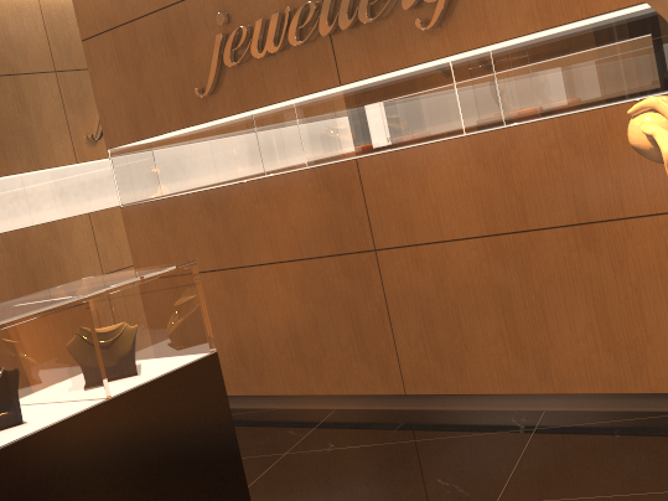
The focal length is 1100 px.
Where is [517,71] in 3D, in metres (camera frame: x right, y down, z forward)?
(0.87, -0.85, 5.32)

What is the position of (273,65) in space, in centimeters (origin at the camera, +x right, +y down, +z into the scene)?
(-35, -106, 630)

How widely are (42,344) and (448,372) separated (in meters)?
2.90

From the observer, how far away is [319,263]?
21.0ft

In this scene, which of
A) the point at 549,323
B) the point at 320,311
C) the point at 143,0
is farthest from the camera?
the point at 143,0

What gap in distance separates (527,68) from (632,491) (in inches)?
80.9

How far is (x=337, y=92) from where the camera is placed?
19.8 ft

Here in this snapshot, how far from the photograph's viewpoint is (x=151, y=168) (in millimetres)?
7178

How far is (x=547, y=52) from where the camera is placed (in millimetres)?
5200

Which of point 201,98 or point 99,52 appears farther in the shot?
point 99,52

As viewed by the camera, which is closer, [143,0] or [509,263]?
[509,263]

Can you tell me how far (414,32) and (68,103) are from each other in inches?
158

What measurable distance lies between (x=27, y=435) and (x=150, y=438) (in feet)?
1.90

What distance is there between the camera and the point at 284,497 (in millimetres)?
5081

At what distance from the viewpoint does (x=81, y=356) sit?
3673mm

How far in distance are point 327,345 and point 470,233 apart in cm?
127

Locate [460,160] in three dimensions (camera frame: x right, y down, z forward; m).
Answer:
(0.64, -0.45, 5.62)

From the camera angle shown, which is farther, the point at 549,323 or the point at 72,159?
the point at 72,159

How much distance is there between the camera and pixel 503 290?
5616mm

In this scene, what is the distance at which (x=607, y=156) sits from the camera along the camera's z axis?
5.11 metres

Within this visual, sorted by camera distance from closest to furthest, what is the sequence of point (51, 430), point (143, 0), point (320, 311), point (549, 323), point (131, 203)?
point (51, 430) < point (549, 323) < point (320, 311) < point (143, 0) < point (131, 203)

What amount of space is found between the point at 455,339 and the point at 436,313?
17cm

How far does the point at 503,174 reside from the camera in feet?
18.0
